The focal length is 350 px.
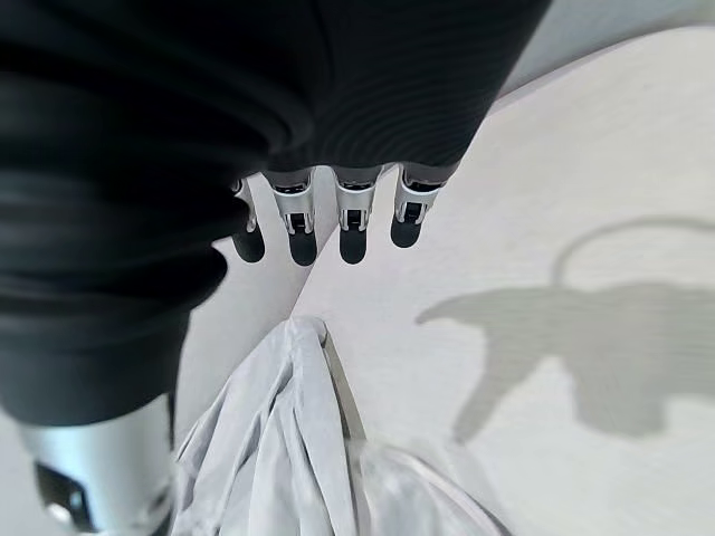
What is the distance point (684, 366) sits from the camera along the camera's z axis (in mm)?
185

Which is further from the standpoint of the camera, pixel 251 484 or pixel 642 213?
pixel 251 484

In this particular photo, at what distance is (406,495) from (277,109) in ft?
0.818

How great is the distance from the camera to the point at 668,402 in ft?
0.600

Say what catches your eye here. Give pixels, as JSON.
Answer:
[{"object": "shirt", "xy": [279, 448]}]

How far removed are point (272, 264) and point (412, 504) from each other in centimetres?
35.0

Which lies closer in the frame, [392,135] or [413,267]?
[392,135]

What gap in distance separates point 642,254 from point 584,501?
0.495 ft

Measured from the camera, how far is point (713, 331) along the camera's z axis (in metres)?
0.183

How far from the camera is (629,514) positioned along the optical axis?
174 millimetres

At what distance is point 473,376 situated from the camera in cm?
25.8

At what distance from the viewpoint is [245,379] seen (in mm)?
462

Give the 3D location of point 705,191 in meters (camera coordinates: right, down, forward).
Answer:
(0.221, -0.057, 0.211)

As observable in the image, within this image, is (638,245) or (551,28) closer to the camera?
(638,245)

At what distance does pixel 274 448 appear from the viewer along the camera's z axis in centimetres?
34.7

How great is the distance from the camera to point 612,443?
0.191 m

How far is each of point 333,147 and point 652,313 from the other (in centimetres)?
22.7

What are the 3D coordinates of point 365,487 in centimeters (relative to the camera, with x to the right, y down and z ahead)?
(1.8, 14.3, 25.0)
